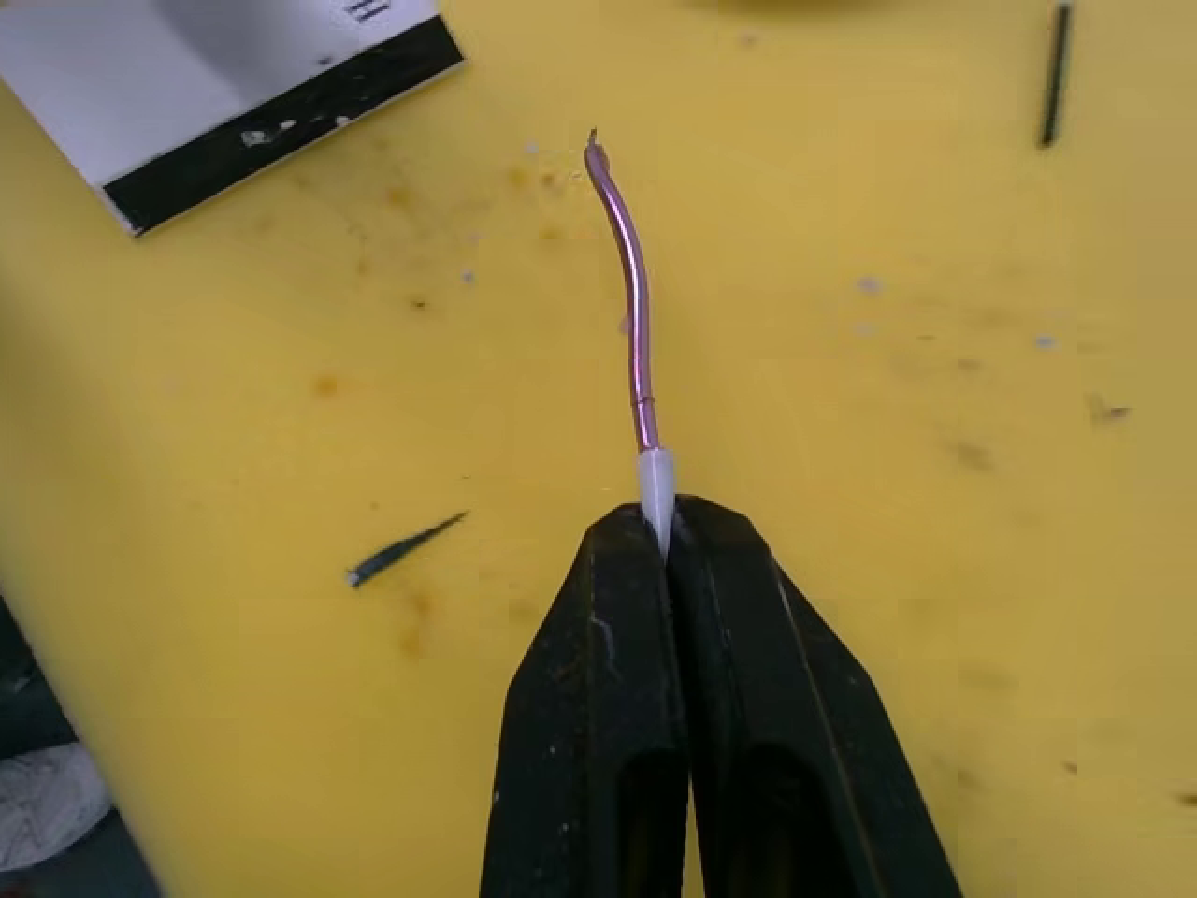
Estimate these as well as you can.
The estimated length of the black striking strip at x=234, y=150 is 3.2 inches.
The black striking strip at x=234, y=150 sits 6.0 inches from the camera.
